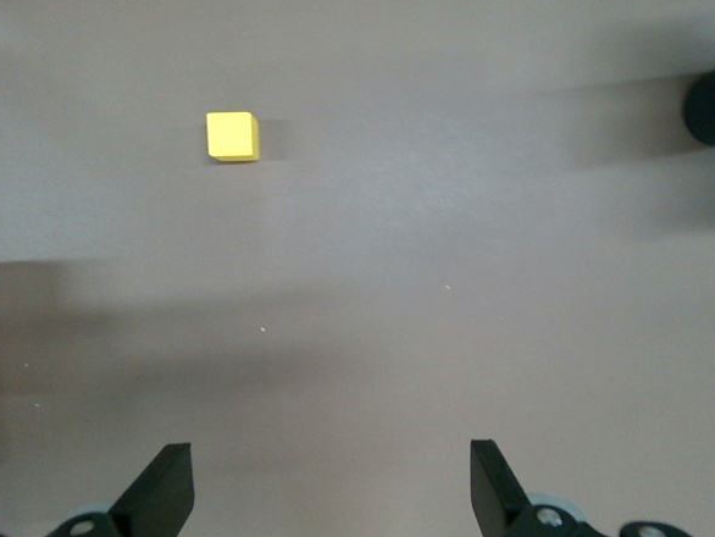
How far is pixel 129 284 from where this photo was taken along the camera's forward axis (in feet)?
1.980

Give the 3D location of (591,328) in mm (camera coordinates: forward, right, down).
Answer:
(614, 308, 80)

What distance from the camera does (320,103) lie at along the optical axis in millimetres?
586

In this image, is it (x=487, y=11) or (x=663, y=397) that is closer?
(x=487, y=11)

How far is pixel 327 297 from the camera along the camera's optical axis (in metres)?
0.607

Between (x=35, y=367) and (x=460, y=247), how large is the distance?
1.878 ft

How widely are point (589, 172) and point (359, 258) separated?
31.3 centimetres

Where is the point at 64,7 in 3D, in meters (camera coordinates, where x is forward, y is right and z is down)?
(0.573, -0.353, -0.313)

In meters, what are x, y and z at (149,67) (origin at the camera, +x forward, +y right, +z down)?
(0.581, -0.254, -0.245)

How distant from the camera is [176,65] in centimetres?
58.1

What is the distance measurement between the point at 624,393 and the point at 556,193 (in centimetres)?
28.4

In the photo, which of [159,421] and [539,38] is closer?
[539,38]

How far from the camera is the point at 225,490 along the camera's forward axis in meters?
0.629

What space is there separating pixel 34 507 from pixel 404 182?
654mm

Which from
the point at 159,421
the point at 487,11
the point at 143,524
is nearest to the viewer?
the point at 143,524

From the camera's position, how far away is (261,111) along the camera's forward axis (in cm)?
58.7

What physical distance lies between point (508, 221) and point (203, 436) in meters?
0.488

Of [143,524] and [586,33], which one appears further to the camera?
[586,33]

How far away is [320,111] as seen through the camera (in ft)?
1.926

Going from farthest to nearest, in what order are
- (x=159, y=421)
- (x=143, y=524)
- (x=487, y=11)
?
(x=159, y=421) > (x=487, y=11) > (x=143, y=524)

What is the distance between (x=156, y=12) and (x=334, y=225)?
33.4cm

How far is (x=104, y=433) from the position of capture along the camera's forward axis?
2.035ft

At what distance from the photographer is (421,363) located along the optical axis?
2.020ft
